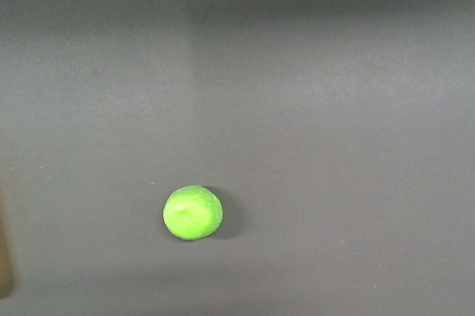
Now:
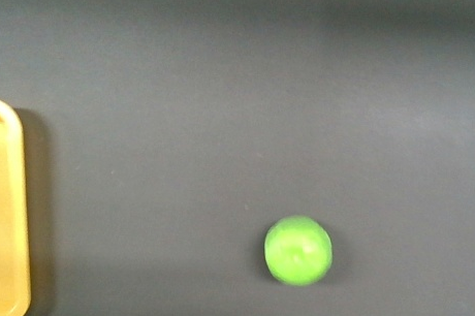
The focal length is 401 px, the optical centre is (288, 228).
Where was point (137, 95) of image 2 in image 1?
[48, 102]
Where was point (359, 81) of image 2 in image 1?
[226, 66]
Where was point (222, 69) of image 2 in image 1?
[113, 72]
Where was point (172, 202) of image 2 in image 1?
[92, 187]
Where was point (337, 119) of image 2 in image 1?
[212, 101]
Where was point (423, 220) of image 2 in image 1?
[297, 176]
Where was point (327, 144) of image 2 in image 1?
[208, 122]
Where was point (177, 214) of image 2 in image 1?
[97, 195]
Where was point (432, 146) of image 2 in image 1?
[294, 113]
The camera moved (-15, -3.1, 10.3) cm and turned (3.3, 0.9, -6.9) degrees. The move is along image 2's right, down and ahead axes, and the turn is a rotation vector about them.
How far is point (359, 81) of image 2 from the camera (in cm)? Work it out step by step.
In image 1: (226, 66)
Lens distortion: small
Without the rotation = (226, 66) rotated by (-3.3, -0.9, 6.9) degrees = (239, 85)
Disparity in x = 239 − 359 = -120 px
Pixels from centre = 239 − 288 = -49 px
Depth = (focal length × move right − pixels from centre × move ahead) ÷ disparity = (401 × (-15) − (-49) × 10.3) ÷ (-120) = (-6015 − (-504.7)) ÷ (-120) = -5510.3 ÷ (-120) = 45.9 cm
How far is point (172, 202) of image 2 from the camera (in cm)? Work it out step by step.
In image 1: (92, 187)
Lens distortion: small
Without the rotation = (92, 187) rotated by (-3.3, -0.9, 6.9) degrees = (90, 186)
Disparity in x = 90 − 172 = -82 px
Pixels from centre = 90 − 288 = -198 px
Depth = (focal length × move right − pixels from centre × move ahead) ÷ disparity = (401 × (-15) − (-198) × 10.3) ÷ (-82) = (-6015 − (-2039.4)) ÷ (-82) = -3975.6 ÷ (-82) = 48.5 cm
